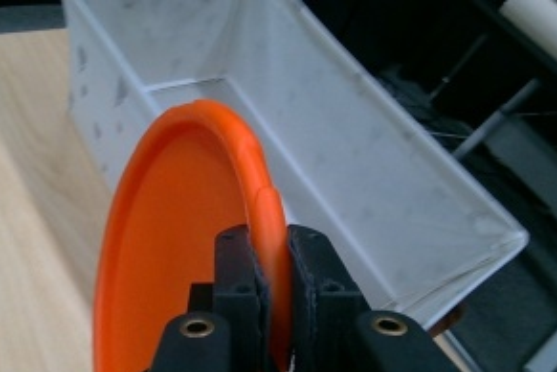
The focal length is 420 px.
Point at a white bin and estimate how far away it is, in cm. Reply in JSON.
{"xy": [372, 185], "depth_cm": 53.2}
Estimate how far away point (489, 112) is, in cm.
181.8
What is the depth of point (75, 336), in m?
0.418
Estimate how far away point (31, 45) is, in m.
0.614
